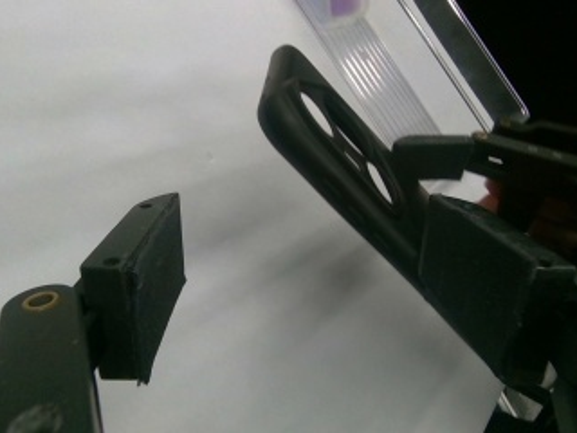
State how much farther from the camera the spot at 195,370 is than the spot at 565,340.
roughly 10.7cm
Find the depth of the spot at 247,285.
roughly 21.2cm
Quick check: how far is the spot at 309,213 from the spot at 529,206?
roughly 12.1cm
